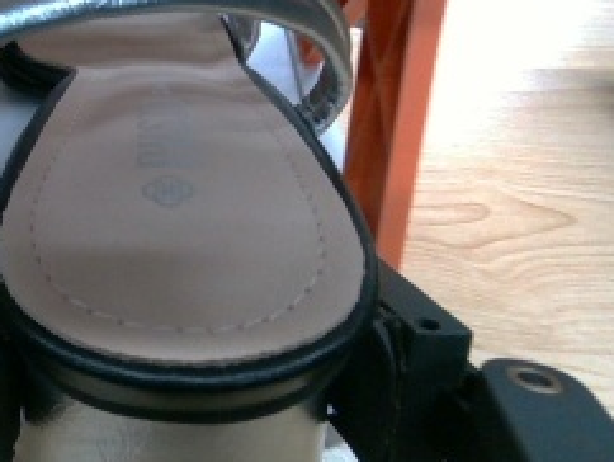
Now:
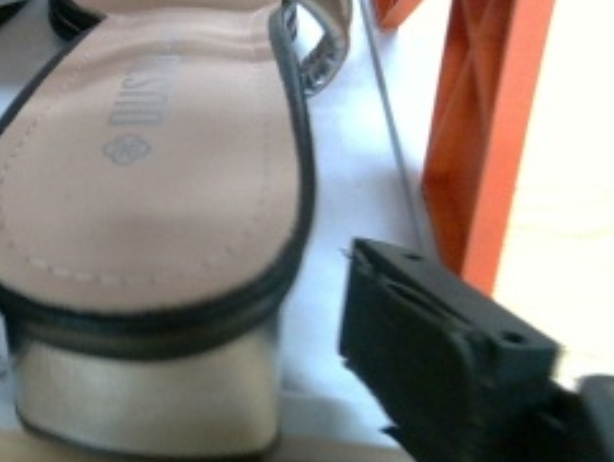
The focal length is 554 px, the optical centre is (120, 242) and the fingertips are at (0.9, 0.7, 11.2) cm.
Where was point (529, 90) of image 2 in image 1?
[421, 118]
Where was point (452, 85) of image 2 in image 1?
[362, 112]
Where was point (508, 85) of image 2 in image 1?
[405, 113]
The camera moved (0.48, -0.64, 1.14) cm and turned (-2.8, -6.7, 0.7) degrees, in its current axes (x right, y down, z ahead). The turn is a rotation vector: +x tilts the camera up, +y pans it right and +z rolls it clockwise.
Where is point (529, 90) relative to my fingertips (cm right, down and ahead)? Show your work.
In image 1: (421, 118)
Lens distortion: small, but the parallax is too slight for a reliable depth
Depth by eye ≈ 10.4 cm
Right of the camera = (x - centre x) × depth / focal length = (529 - 120) × 10.4 / 554 = 7.7 cm
Down from the camera = (y - centre y) × depth / focal length = (90 - 242) × 10.4 / 554 = -2.9 cm
Offset = (right, down, depth) - fingertips = (7.7, -2.9, 10.4) - (0.9, 0.7, 11.2) = (6.8, -3.6, -0.8) cm
Would closing now pinch that exact spot? no
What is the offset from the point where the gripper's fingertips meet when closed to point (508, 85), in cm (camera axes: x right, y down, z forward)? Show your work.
In image 1: (405, 113)
Lens distortion: small
With the camera's turn undone = (405, 113) rotated by (2.8, 6.7, -0.7) degrees = (495, 69)
Shift in y = 69 - 85 = -16 px
Pixels from centre = 69 - 242 = -173 px
Depth = (focal length × move down - pixels from centre × move ahead) / shift = (554 × (-0.64) - (-173) × 1.14) / (-16) = (-354.56 - (-197.22)) / (-16) = -157.34 / (-16) = 9.8 cm
Right of the camera = (x - centre x) × depth / focal length = (508 - 120) × 9.8 / 554 = 6.9 cm
Down from the camera = (y - centre y) × depth / focal length = (85 - 242) × 9.8 / 554 = -2.8 cm
Offset = (right, down, depth) - fingertips = (6.9, -2.8, 9.8) - (0.9, 0.7, 11.2) = (6.0, -3.5, -1.4) cm
Would closing now pinch that exact spot? no
